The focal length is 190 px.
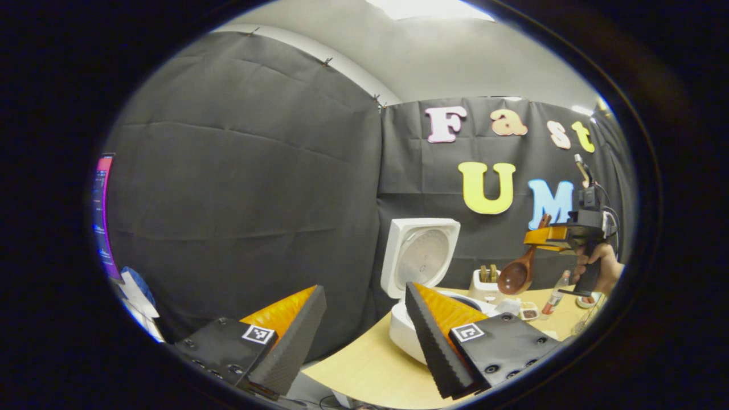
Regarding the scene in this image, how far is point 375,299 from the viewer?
1.148m

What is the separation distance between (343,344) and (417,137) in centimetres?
176.3

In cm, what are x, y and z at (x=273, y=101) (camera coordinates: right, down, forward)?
(-40.4, -53.8, 60.0)

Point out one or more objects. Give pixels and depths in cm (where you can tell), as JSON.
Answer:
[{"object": "white rice cooker", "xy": [404, 332], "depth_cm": 38.3}, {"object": "pale wooden table", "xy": [364, 364]}]

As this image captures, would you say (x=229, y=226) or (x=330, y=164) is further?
(x=330, y=164)

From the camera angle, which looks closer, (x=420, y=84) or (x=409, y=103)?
(x=409, y=103)

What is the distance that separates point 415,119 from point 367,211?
2.913 feet

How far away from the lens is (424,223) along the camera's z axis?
0.453m

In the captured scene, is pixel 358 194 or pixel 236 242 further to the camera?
pixel 358 194

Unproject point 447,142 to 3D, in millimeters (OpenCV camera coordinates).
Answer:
(559, -499, 1061)

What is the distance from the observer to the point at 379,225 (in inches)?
48.93

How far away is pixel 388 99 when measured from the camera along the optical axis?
2789mm

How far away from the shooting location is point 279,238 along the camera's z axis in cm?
68.8

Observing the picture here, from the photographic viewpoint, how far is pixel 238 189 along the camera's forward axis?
535 millimetres

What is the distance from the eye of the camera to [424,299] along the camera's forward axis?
0.374 ft

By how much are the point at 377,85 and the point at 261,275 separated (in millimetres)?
3472

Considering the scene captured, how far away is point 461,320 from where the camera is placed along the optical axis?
0.251ft

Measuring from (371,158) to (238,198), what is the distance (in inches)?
36.98
